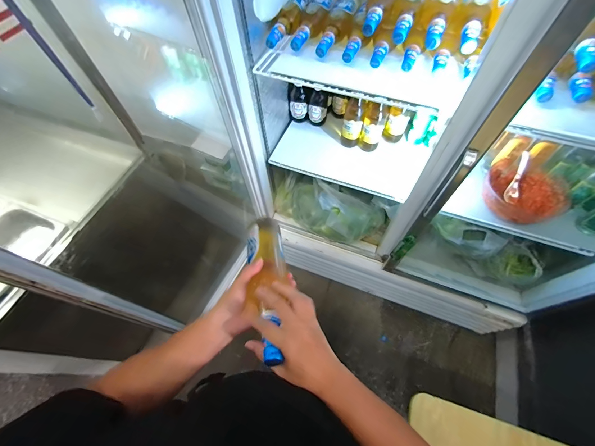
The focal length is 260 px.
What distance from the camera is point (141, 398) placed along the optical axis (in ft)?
1.246

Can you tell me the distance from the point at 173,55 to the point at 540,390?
6.746 feet

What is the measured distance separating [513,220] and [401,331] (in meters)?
0.803

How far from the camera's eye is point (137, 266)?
4.990 feet

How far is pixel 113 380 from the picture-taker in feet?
1.224

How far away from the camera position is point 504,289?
1.066m

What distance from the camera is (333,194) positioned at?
1.060 m

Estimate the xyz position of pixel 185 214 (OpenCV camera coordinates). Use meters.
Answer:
(-0.702, -0.053, 1.659)

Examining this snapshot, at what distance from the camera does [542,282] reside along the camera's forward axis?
94.5 centimetres

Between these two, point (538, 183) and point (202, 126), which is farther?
point (202, 126)

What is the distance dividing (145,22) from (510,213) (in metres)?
1.326

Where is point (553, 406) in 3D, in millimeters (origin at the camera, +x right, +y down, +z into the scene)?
(980, 702, 1012)

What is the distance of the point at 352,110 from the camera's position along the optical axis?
897mm

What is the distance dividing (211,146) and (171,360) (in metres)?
1.579

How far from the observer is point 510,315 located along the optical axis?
3.399 feet

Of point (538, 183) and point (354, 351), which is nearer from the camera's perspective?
point (538, 183)

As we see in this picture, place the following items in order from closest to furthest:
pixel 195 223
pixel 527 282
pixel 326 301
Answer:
pixel 527 282 < pixel 326 301 < pixel 195 223

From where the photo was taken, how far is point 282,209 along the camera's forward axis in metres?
1.248

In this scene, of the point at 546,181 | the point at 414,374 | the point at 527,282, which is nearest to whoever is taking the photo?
the point at 546,181

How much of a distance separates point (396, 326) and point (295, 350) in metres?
1.169

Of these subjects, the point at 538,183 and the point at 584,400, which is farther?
the point at 584,400

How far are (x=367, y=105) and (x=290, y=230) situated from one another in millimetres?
627

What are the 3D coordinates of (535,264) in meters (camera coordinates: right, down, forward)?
(0.829, 0.143, 0.921)
